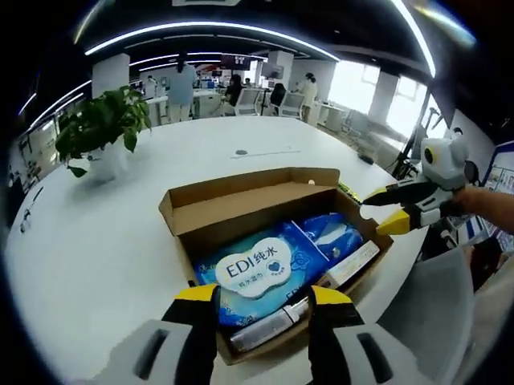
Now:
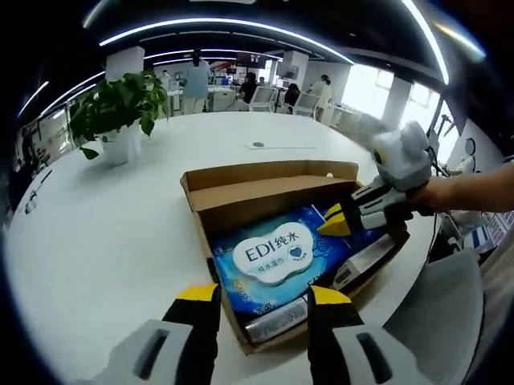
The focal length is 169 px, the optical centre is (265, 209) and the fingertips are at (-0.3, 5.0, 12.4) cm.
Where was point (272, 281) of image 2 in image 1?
[253, 295]
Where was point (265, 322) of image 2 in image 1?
[248, 333]
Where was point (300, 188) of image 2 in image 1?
[280, 202]
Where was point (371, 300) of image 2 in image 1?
[355, 306]
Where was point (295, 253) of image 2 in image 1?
[273, 268]
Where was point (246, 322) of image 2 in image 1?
[231, 333]
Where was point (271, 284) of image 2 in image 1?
[251, 298]
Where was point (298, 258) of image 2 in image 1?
[276, 273]
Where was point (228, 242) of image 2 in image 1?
[210, 259]
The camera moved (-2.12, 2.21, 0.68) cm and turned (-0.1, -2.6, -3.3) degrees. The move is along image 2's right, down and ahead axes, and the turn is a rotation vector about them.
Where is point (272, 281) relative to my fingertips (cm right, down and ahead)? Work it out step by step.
In image 1: (253, 295)
Lens distortion: too large to triangulate
Depth by eye ~ 18.3 cm
Right of the camera ~ 0.9 cm
Down from the camera ~ 8.4 cm
From the fingertips = (right, down, depth) - fingertips = (0.9, 8.4, 18.3) - (-0.3, 5.0, 12.4) = (1.2, 3.4, 5.9) cm
If I closed now, would that point be between the fingertips? no
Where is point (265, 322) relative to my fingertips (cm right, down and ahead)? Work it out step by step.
In image 1: (248, 333)
Lens distortion: too large to triangulate
Depth by eye ~ 15.3 cm
Right of the camera ~ 0.0 cm
Down from the camera ~ 12.1 cm
From the fingertips = (right, down, depth) - fingertips = (0.0, 12.1, 15.3) - (-0.3, 5.0, 12.4) = (0.3, 7.1, 2.9) cm
If I closed now, would that point be between the fingertips? no
